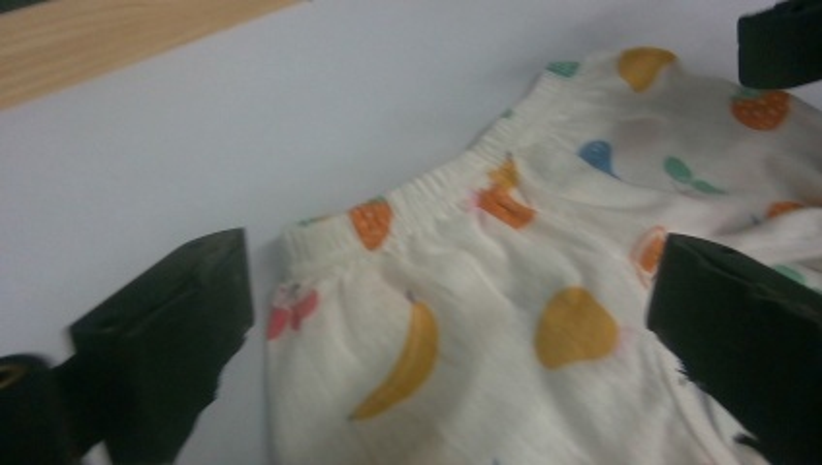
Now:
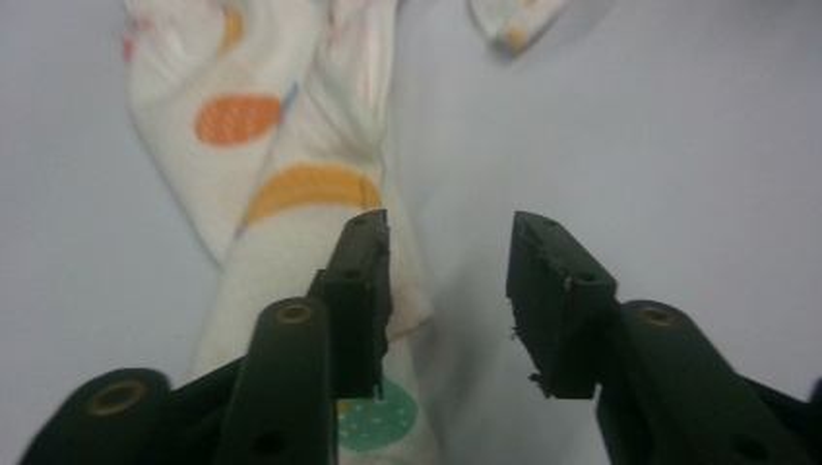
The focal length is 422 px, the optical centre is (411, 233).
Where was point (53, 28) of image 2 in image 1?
[172, 199]
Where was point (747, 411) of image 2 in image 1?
on the gripper
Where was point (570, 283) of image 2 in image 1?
on the gripper
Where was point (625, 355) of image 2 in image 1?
on the gripper
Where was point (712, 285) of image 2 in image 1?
out of view
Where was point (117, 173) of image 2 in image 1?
out of view
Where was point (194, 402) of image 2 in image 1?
on the gripper
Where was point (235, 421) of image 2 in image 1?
on the gripper
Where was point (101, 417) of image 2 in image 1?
on the gripper
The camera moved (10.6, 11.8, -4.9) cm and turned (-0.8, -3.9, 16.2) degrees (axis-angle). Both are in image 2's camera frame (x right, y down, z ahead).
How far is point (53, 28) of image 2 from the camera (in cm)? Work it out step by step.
Same point in image 1: (172, 199)
Lens distortion: small
Corrected for the turn = (172, 199) rotated by (0.8, 3.9, -16.2) degrees = (207, 256)
Parallax in y = 256 - 28 = 228 px
Pixels from centre = 256 - 233 = 23 px
Depth = (focal length * move down - pixels from centre * move ahead) / parallax = (422 * 11.8 - 23 * (-4.9)) / 228 = (4979.6 - (-112.7)) / 228 = 5092.3 / 228 = 22.3 cm
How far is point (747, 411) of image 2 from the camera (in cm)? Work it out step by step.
Same point in image 1: it moves with the camera, so can't triangulate
Depth ≈ 5.1 cm
